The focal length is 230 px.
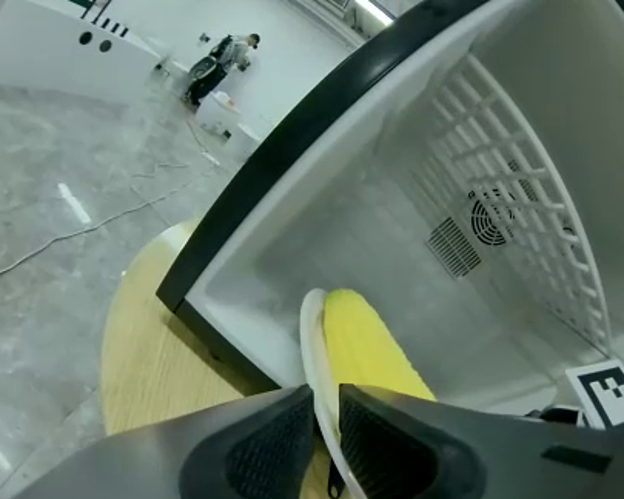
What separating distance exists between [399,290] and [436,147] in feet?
0.698

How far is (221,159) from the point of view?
2.722 m

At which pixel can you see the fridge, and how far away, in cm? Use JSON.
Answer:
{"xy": [442, 190], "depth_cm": 29.6}

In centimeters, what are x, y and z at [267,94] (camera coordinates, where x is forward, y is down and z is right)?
(338.5, -247.9, -71.9)

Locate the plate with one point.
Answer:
(310,344)

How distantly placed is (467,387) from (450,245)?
229mm

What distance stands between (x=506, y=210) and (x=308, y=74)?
4087 millimetres

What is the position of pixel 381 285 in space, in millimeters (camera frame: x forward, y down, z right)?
(340, 54, 105)

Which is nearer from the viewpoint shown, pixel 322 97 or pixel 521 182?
pixel 322 97

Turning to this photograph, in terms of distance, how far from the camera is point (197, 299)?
152mm

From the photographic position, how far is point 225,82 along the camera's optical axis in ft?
11.097

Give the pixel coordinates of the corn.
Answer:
(373, 351)

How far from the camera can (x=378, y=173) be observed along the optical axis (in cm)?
30.7

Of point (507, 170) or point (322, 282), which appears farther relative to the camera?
point (322, 282)

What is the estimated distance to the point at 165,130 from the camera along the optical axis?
6.872ft

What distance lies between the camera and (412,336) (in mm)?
345

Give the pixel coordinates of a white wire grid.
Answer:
[527,174]

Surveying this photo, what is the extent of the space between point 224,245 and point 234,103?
4.230 metres

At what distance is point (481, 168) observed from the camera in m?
0.217

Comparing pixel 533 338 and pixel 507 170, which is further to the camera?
pixel 533 338

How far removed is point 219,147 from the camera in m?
3.009
